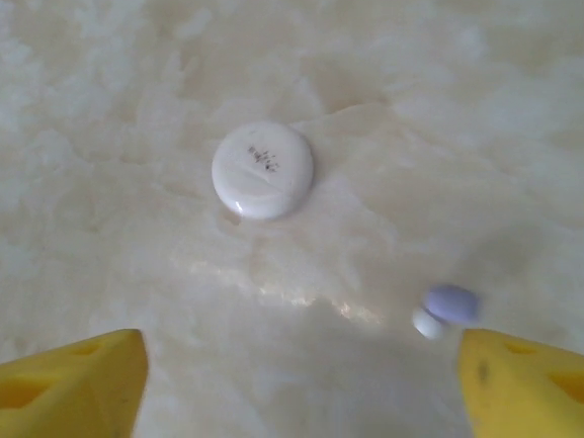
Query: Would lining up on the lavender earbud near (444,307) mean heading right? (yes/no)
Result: Yes.
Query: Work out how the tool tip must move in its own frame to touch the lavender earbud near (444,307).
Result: 6.0 cm to the right, then 3.9 cm down, then 5.9 cm forward.
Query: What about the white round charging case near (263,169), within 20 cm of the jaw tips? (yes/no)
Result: Yes.
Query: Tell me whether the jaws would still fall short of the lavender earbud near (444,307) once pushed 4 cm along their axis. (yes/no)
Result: Yes.
